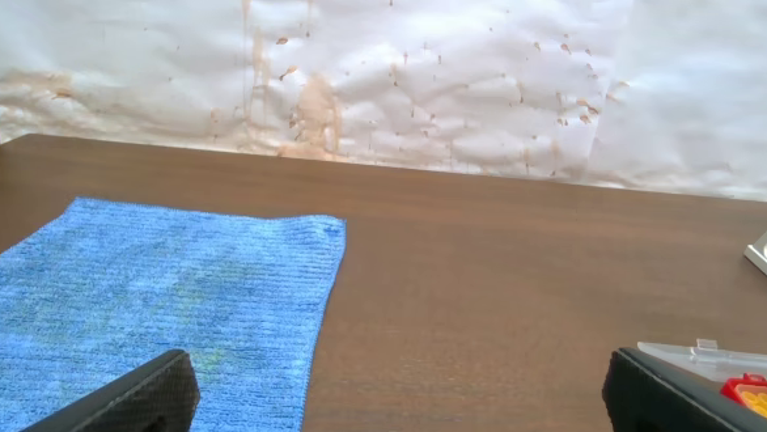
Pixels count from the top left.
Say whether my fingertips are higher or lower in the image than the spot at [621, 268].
Lower
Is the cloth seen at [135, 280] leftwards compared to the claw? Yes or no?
Yes
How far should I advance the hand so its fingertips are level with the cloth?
About 8.4 in
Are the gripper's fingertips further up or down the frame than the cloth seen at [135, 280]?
Down
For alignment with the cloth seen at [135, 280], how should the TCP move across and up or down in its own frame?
9.1 in to the left / 5.3 in down
